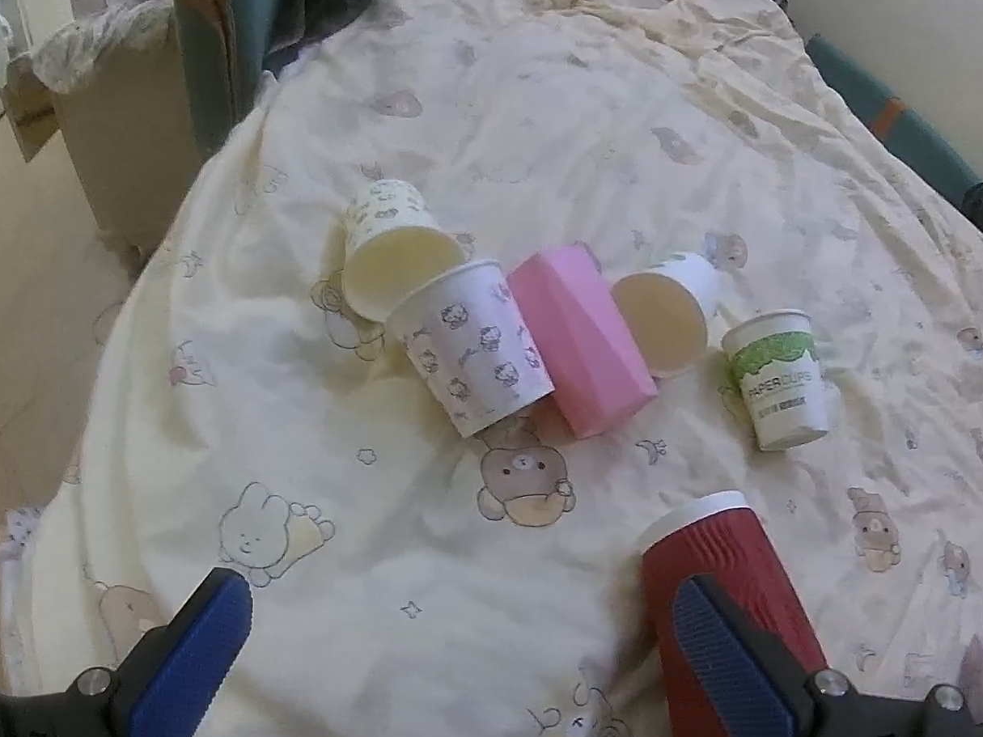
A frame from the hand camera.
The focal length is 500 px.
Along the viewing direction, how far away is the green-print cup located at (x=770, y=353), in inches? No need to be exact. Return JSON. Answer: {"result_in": 11}
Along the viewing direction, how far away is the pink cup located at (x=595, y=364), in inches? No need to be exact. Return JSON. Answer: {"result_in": 10}
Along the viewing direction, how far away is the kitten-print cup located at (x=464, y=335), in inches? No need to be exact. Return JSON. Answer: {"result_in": 9}
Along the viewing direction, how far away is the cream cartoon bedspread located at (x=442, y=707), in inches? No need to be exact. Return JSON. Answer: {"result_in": 7}
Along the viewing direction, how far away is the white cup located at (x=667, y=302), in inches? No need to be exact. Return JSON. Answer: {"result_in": 11}
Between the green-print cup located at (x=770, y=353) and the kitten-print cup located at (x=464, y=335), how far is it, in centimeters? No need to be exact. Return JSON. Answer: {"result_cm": 21}
